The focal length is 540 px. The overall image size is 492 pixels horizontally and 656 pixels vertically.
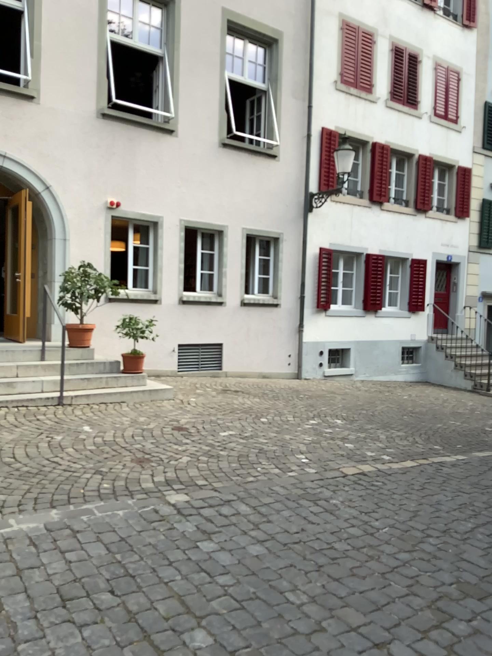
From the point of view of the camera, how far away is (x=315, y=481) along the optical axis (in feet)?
15.3

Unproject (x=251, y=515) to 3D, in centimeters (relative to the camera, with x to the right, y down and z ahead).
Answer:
(3, 133, 380)

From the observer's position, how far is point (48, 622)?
7.66 feet

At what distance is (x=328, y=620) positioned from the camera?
8.24 feet

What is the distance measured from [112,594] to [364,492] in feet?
8.10

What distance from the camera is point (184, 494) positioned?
161 inches

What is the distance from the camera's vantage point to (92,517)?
353cm

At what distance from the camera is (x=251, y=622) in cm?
244

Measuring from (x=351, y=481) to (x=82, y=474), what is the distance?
7.47 feet

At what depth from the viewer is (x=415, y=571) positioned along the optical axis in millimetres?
3057

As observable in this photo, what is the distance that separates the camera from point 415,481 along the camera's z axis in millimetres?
4828

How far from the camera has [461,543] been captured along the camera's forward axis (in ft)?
11.4

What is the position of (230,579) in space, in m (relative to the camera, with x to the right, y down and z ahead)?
(-0.09, 1.32, 2.83)

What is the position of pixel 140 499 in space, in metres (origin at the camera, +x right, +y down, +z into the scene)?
(-0.77, 1.26, 3.92)
